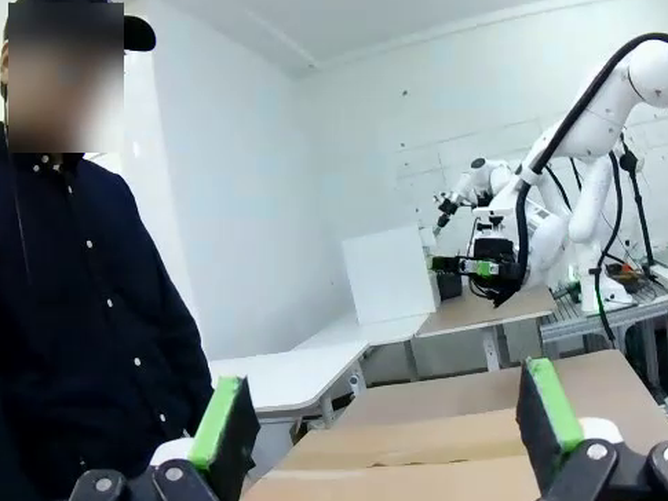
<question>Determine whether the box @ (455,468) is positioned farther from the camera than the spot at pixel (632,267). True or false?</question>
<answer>false</answer>
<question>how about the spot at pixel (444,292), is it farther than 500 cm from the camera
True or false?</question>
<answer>false</answer>
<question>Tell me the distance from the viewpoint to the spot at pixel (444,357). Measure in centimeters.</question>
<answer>approximately 323.0 cm</answer>
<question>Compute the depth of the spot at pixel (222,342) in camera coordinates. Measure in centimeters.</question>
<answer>approximately 216.7 cm</answer>
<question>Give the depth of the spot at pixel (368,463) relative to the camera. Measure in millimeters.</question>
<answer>approximately 535 mm</answer>
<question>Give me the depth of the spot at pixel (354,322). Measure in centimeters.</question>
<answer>approximately 273.7 cm</answer>
